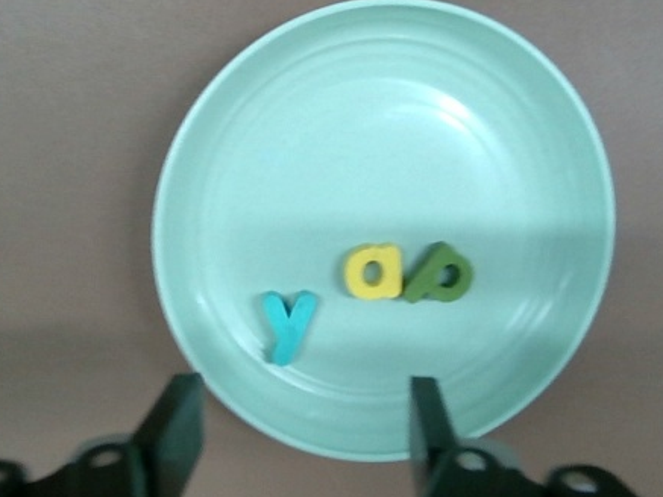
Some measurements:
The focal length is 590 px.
<question>Quick one: gripper-relative move to the blue plate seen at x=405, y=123, all three components? No need to be exact.</question>
<answer>2in right, then 3in up, then 4in forward.</answer>
